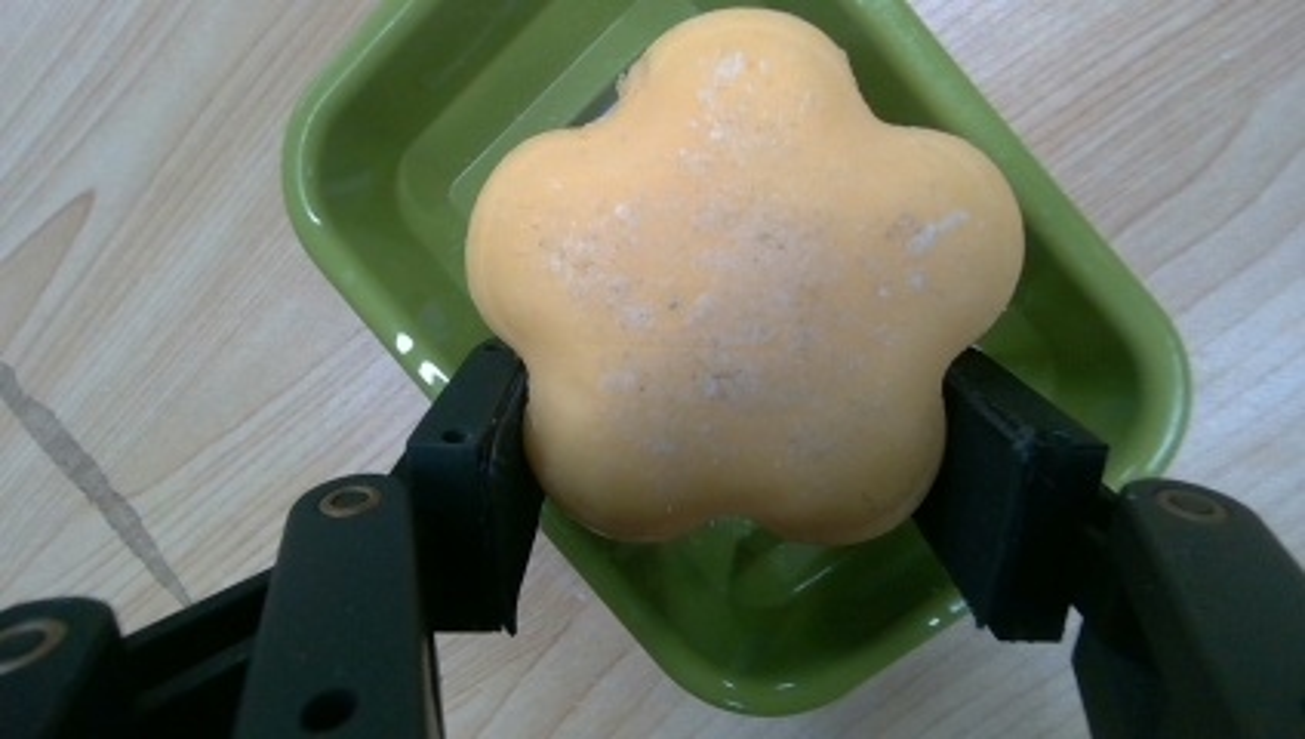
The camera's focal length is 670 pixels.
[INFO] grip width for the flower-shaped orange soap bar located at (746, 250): 58 mm.
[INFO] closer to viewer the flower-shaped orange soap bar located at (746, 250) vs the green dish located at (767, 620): The flower-shaped orange soap bar.
